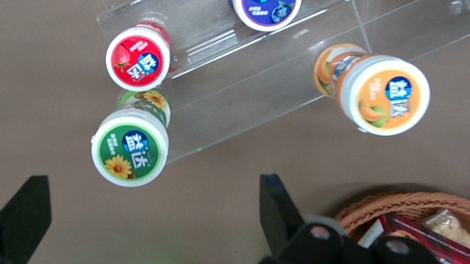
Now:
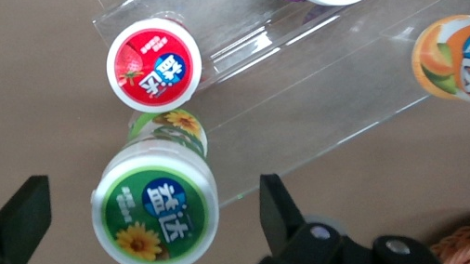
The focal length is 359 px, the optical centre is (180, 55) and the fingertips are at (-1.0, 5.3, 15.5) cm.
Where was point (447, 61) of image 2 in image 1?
[327, 74]
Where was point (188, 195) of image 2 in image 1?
[149, 142]
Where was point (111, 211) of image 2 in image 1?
[103, 147]
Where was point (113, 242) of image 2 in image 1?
[103, 166]
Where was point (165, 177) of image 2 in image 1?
[136, 130]
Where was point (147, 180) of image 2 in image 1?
[125, 131]
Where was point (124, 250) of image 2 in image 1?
[109, 171]
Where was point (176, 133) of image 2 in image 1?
[148, 106]
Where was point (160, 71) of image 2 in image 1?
[141, 64]
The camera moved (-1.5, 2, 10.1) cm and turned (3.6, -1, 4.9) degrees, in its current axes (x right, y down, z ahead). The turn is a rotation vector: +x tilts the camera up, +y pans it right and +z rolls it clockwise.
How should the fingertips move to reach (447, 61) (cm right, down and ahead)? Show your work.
Match in image 1: (327, 74)
Lens distortion: small
Corrected for the turn = (327, 74) rotated by (-3.6, 1, -4.9) degrees = (337, 84)
Parallax in x = 337 - 447 = -110 px
Pixels from centre = 337 - 180 = 157 px
Depth = (focal length * move right - pixels from centre * move ahead) / parallax = (359 * (-1.5) - 157 * 10.1) / (-110) = (-538.5 - 1585.7) / (-110) = -2124.2 / (-110) = 19.3 cm
Right of the camera ≈ 14.5 cm
Down from the camera ≈ 0.3 cm
From the fingertips = (right, down, depth) - fingertips = (14.5, 0.3, 19.3) - (-1.0, 5.3, 15.5) = (15.5, -5.0, 3.8) cm
Between the fingers? no
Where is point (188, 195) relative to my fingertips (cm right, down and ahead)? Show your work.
Match in image 1: (149, 142)
Lens distortion: small
Corrected for the turn = (149, 142) rotated by (-3.6, 1, -4.9) degrees = (163, 168)
Parallax in y = 168 - 195 = -27 px
Pixels from centre = 168 - 55 = 113 px
Depth = (focal length * move down - pixels from centre * move ahead) / parallax = (359 * 2 - 113 * 10.1) / (-27) = (718 - 1141.3) / (-27) = -423.3 / (-27) = 15.7 cm
Right of the camera = (x - centre x) * depth / focal length = (188 - 180) * 15.7 / 359 = 0.3 cm
Down from the camera = (y - centre y) * depth / focal length = (195 - 55) * 15.7 / 359 = 6.1 cm
From the fingertips = (right, down, depth) - fingertips = (0.3, 6.1, 15.7) - (-1.0, 5.3, 15.5) = (1.3, 0.8, 0.2) cm
Between the fingers? yes
